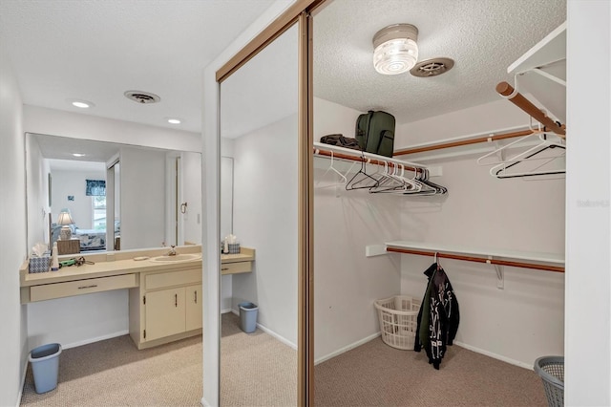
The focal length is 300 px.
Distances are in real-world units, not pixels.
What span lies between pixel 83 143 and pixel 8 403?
7.21 feet

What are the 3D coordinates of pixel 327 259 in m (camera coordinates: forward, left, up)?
(1.52, -0.11, -0.28)

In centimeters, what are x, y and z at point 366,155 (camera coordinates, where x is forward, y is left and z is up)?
(168, -33, 27)

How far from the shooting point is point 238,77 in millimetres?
1764

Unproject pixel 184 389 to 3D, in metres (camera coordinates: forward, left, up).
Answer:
(2.28, 0.91, -1.39)

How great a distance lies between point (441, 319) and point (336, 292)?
0.55 metres

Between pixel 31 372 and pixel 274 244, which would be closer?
pixel 274 244

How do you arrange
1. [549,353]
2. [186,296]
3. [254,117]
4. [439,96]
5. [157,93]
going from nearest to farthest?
1. [549,353]
2. [439,96]
3. [254,117]
4. [157,93]
5. [186,296]

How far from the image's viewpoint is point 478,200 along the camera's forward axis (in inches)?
49.8

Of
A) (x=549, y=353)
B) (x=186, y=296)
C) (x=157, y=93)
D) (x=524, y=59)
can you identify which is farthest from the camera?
(x=186, y=296)

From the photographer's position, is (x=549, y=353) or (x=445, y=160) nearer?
(x=549, y=353)

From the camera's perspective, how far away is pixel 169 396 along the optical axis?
2203mm

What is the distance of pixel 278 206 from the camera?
1.54 meters

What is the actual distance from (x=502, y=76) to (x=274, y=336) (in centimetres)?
150

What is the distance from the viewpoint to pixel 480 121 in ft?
4.01

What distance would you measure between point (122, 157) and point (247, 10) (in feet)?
8.02

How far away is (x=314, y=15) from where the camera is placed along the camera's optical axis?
1.29 metres

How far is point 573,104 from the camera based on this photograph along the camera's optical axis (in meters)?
0.60

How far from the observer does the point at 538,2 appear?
0.99m

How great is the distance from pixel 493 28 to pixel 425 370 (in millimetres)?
1599

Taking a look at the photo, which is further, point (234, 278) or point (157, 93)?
point (157, 93)

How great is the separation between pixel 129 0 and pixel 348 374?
2.08 metres

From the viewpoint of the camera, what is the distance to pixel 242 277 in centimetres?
183
